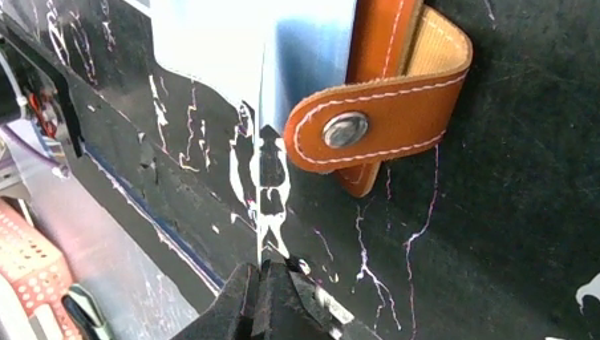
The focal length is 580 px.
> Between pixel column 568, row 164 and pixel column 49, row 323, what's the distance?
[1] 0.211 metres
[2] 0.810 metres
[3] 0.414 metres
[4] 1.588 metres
2
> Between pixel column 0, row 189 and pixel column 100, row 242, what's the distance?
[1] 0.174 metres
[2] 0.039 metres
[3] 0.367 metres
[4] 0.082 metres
3
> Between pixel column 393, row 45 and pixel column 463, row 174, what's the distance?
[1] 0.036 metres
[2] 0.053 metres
1
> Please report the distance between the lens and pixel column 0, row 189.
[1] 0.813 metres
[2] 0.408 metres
1
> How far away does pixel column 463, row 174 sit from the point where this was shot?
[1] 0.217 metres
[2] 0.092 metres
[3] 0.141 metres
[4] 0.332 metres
3
